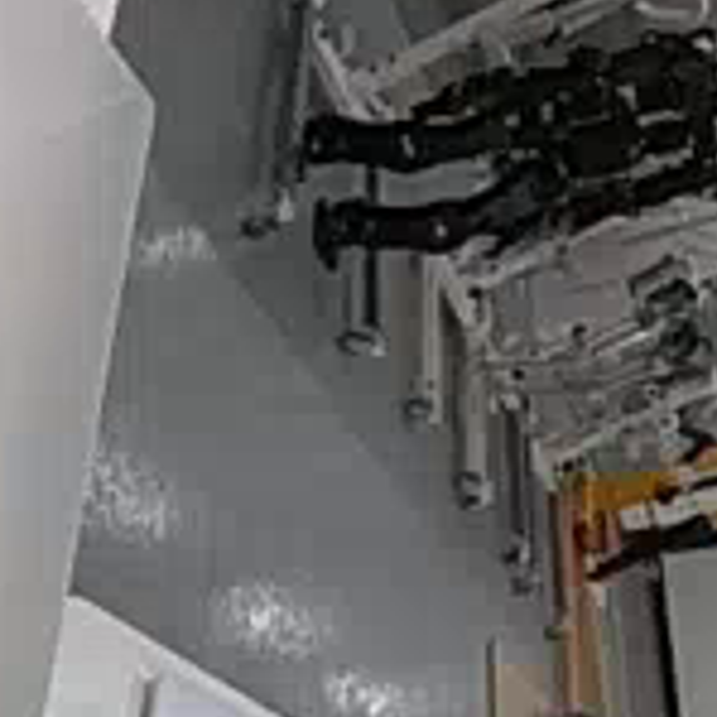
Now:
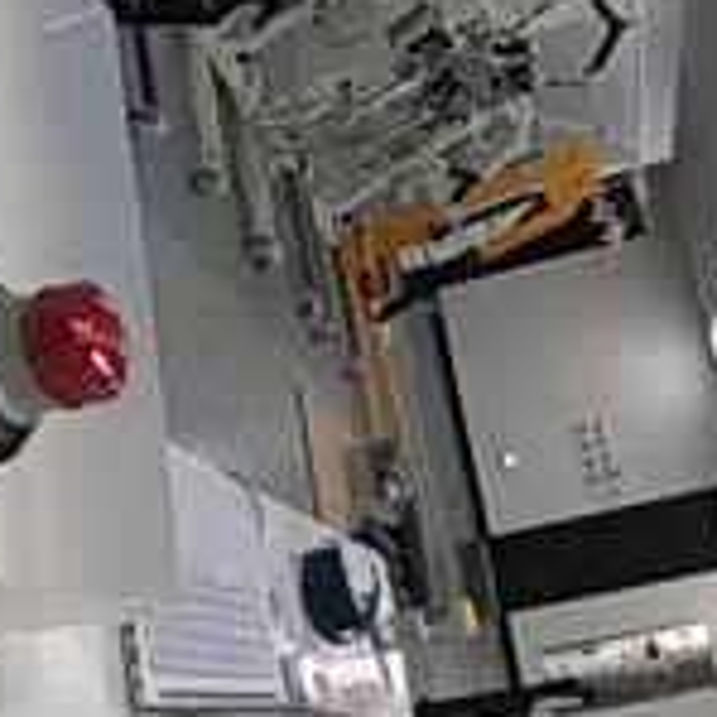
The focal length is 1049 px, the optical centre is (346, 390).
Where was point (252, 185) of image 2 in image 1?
[469, 419]
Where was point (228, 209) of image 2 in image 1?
[443, 442]
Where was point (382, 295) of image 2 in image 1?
[598, 553]
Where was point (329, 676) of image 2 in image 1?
out of view
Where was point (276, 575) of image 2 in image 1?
out of view
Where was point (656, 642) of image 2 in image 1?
out of view
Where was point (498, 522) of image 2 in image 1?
out of view
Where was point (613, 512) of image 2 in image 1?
out of view
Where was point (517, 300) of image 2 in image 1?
out of view
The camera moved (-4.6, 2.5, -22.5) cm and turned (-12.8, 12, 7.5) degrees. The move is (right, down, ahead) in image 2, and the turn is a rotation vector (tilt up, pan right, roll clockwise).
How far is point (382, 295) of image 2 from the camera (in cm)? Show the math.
In image 1: (598, 553)
Lens distortion: small
With the camera's turn undone = (598, 553) rotated by (12.8, -12, -7.5) degrees = (376, 297)
Parallax in x = 376 - 382 = -6 px, too small to triangulate
Depth by eye ~ 665.4 cm
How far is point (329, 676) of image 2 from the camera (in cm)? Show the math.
In image 1: out of view, so can't triangulate
Depth by eye ~ 136.3 cm
